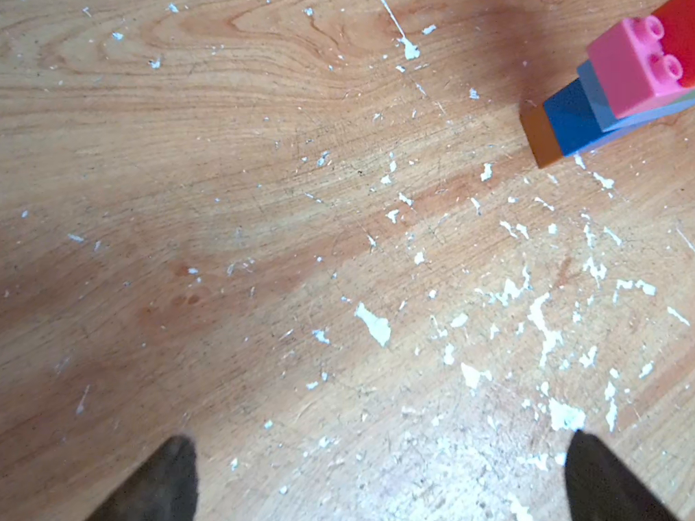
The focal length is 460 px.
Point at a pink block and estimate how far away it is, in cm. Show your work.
Pixel: (639, 76)
Edges: (617, 23), (655, 108)
Size in the image = sqrt((655 - 617)^2 + (108 - 23)^2) = 93 px
True size: about 3.5 cm
Depth = focal length * true size / size in the image = 460 * 3.5 / 93 = 17.3 cm
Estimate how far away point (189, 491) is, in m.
0.09
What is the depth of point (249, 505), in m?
0.17
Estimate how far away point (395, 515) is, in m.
0.19
